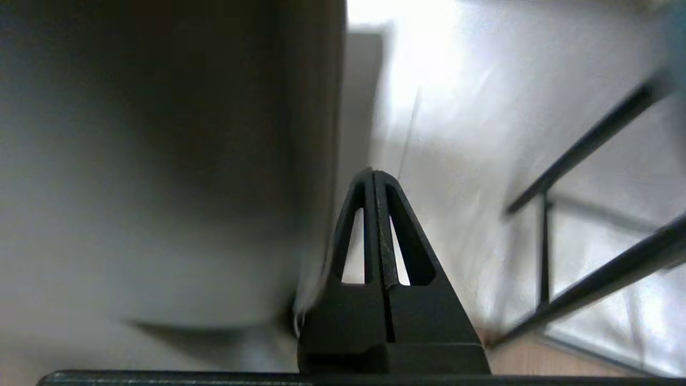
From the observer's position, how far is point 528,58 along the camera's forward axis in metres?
1.42

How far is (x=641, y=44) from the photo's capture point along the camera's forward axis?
1.51 metres

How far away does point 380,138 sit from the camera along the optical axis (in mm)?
1107

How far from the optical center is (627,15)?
1650 mm

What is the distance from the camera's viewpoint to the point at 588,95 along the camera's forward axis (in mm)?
1289

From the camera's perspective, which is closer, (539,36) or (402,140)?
(402,140)

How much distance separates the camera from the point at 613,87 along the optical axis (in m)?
1.32

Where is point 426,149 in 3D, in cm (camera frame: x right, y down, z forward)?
(25.8, -14.1, 109.4)

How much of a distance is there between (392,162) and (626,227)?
673mm

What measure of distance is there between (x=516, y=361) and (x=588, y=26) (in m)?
1.61

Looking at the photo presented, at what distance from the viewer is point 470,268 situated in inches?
33.68

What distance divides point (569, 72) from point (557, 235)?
82.2cm

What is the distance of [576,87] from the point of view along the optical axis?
4.322 ft

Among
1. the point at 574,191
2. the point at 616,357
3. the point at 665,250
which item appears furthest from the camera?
the point at 574,191

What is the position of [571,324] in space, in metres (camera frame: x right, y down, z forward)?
(0.517, 0.298, 0.781)

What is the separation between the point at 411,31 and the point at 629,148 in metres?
0.94

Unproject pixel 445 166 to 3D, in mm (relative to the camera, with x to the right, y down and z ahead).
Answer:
(308, -83, 1054)

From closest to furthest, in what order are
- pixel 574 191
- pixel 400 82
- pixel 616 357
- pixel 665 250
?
pixel 665 250, pixel 616 357, pixel 574 191, pixel 400 82

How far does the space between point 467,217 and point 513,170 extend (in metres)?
0.25

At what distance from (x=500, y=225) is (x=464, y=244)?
0.13 m

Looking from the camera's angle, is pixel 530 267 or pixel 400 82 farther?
pixel 400 82

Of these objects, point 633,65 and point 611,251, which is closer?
point 611,251

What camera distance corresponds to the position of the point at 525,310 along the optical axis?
799 mm
